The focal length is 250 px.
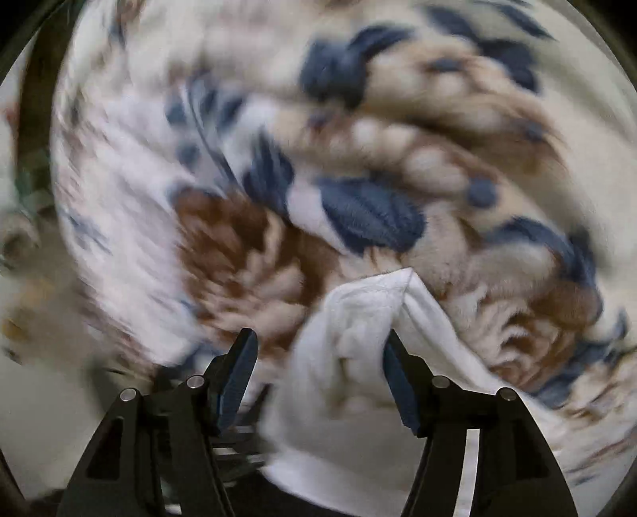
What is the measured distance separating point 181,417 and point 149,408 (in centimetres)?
1.5

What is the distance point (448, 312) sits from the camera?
0.364 ft

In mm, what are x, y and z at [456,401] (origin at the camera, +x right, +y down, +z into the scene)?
(43, 42, 60)

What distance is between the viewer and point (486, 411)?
2.08 inches

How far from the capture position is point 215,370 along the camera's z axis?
0.080m

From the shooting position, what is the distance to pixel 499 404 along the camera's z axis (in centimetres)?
5.3

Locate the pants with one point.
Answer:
(358, 325)

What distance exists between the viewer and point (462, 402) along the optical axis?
0.059 metres

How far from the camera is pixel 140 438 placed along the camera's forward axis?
4.6 cm

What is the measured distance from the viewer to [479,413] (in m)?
0.053

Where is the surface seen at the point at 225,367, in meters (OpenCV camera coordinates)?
(-0.034, 0.037, 0.082)

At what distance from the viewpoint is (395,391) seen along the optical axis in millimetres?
85

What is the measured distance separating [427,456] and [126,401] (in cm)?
9.0
